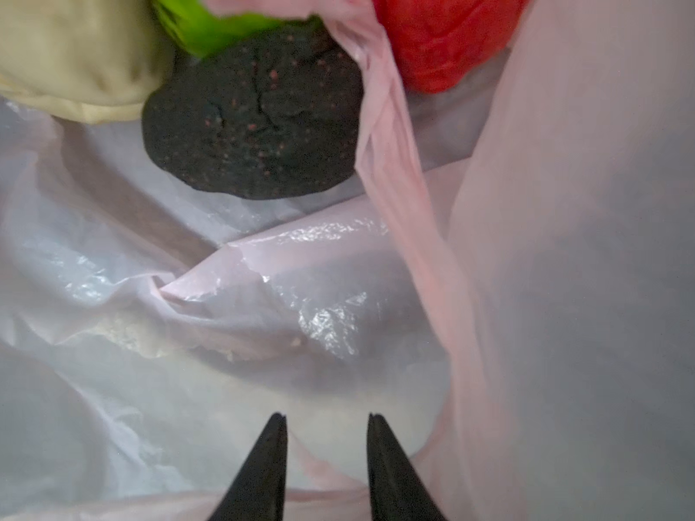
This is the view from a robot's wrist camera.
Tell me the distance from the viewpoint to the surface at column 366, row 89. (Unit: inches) 3.6
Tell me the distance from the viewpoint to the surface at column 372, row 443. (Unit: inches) 3.2
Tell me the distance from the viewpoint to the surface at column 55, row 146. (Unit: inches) 4.7
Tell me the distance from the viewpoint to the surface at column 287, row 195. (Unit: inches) 4.2
